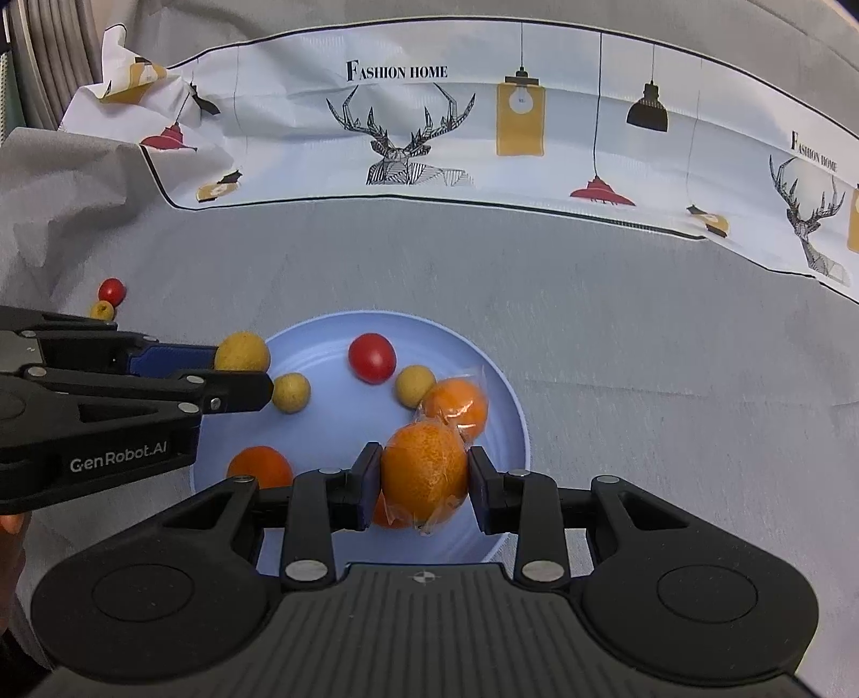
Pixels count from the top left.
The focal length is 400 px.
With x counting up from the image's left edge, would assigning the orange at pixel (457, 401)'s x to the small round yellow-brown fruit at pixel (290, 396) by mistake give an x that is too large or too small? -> Too large
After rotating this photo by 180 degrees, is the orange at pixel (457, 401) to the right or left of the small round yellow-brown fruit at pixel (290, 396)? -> Left
